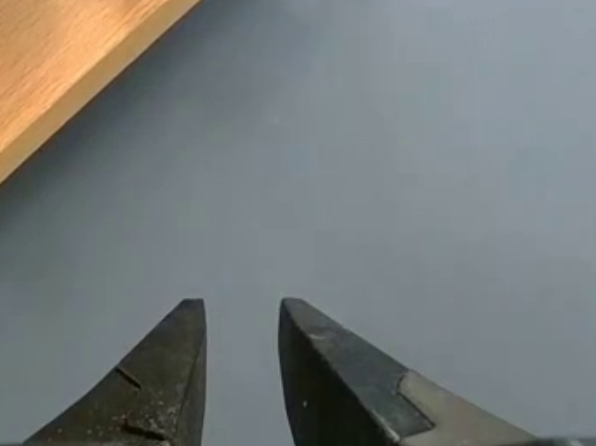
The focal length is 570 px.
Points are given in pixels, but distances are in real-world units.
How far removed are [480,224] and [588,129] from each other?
0.047 metres

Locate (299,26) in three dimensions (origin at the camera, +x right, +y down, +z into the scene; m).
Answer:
(0.000, -0.071, 0.209)

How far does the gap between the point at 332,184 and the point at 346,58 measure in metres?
0.047

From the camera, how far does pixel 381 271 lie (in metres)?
0.190

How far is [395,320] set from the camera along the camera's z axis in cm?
18.6

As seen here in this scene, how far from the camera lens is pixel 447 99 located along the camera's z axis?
20.3cm

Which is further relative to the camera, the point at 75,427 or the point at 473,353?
the point at 473,353

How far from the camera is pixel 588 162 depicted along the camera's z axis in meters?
0.198

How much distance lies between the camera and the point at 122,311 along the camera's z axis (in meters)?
0.187

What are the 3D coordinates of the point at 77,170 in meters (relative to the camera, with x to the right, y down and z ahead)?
(-0.081, -0.019, 0.198)

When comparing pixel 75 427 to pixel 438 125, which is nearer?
pixel 75 427

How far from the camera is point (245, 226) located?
193mm

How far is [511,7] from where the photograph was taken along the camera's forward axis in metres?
0.210

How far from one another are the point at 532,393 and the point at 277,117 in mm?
119

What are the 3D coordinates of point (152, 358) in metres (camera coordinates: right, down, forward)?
(-0.020, 0.019, 0.076)

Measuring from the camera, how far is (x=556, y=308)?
0.188 m

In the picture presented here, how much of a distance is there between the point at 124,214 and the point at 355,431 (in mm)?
142

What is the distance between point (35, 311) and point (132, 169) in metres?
0.061

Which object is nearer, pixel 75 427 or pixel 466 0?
pixel 75 427

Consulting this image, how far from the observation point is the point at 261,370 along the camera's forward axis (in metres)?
0.183

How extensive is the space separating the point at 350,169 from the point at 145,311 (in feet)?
0.277
